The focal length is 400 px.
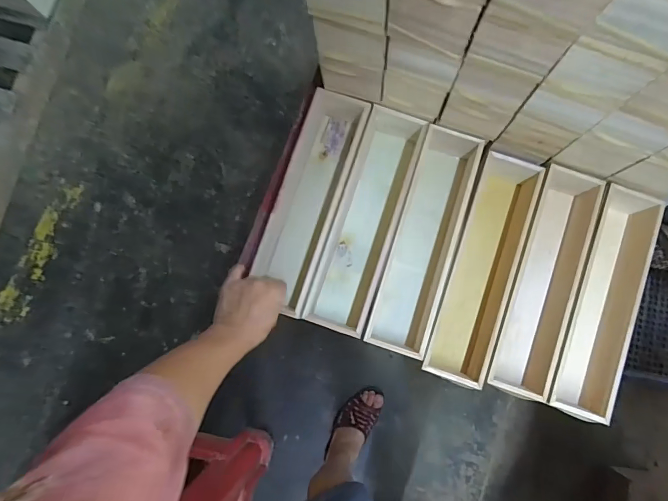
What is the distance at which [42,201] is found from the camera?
1.190 m

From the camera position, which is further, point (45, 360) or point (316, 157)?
point (45, 360)

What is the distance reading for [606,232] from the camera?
0.714 m

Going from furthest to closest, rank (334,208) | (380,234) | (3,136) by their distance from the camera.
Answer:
(3,136) → (380,234) → (334,208)

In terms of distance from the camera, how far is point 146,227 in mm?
1207

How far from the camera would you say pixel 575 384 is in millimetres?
677

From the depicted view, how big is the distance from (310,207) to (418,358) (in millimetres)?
341

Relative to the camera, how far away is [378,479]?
1.089 m

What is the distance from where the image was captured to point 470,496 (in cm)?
107.4

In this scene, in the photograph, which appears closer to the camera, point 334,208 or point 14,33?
point 334,208

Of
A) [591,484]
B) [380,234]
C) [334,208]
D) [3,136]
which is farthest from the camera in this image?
[3,136]

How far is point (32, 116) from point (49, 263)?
15.75 inches

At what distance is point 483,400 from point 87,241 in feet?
3.944

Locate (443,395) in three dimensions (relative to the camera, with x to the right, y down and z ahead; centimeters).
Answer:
(31.5, 41.3, 111.6)

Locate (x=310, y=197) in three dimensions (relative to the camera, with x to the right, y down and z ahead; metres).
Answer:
(-0.042, -0.101, 0.767)

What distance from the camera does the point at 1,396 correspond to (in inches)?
46.50

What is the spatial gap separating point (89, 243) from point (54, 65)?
18.60 inches

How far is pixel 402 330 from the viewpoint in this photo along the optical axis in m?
0.720

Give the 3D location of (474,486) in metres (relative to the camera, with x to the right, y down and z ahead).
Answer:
(0.391, 0.655, 1.076)

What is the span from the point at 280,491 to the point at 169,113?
1107 mm

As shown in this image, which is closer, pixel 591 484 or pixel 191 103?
pixel 591 484

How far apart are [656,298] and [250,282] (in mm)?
1158

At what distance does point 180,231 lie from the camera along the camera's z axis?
3.889ft
